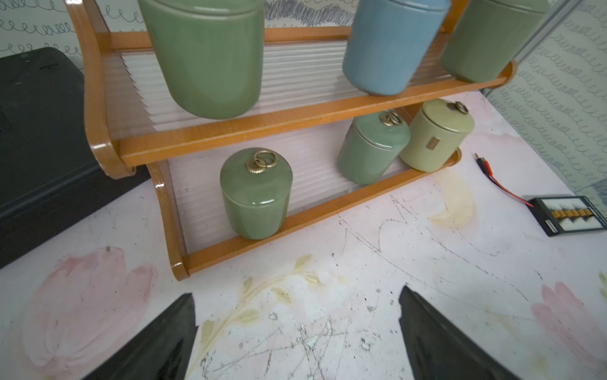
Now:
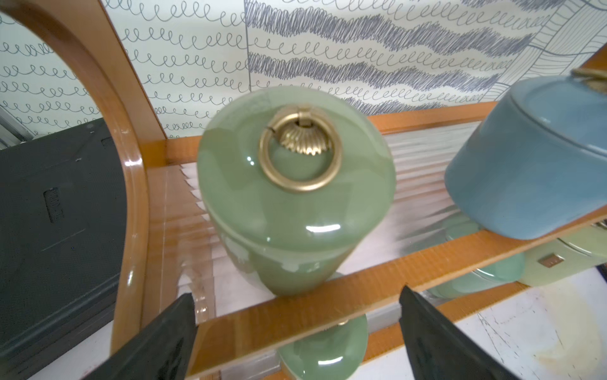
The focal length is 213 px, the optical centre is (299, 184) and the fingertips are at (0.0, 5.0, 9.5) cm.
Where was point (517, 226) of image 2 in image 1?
[381, 79]
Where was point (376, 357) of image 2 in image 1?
[310, 223]
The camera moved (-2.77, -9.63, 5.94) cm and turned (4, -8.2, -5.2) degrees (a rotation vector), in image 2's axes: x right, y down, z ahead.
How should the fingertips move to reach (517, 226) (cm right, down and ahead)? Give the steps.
Match in image 1: (381, 79)
Lens distortion: small, but non-square pixels can throw off triangulation
Depth by eye ≈ 13.9 cm
Right of the camera ≈ 14.3 cm
Down from the camera ≈ 2.5 cm
Offset = (right, down, depth) - fingertips = (14.3, 2.5, 13.9) - (0.0, 5.0, 9.5) = (14.3, -2.5, 4.4) cm
Between the fingers? no
